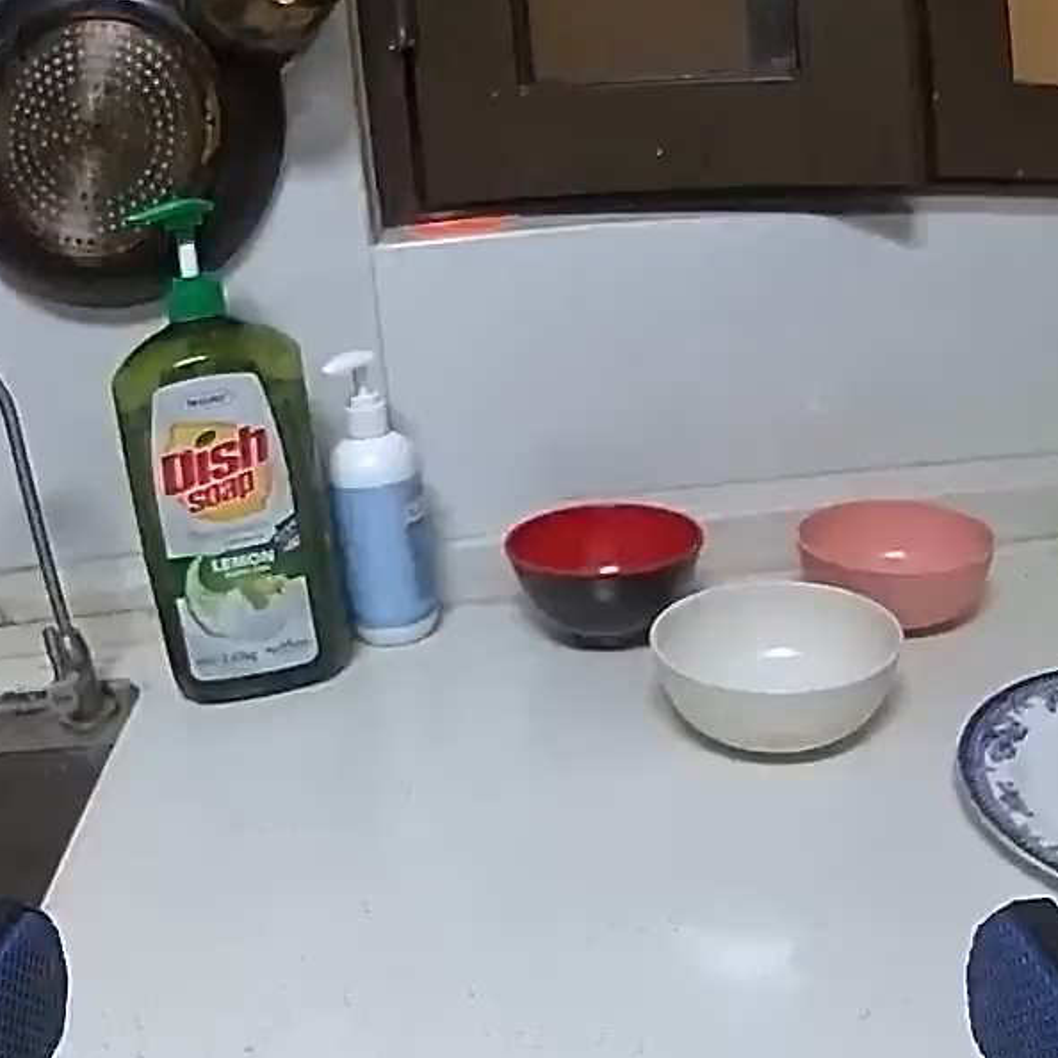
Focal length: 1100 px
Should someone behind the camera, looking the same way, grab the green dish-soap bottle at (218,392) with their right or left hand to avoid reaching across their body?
left

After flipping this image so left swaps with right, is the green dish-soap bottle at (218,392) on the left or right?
right

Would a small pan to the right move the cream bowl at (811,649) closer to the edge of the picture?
no

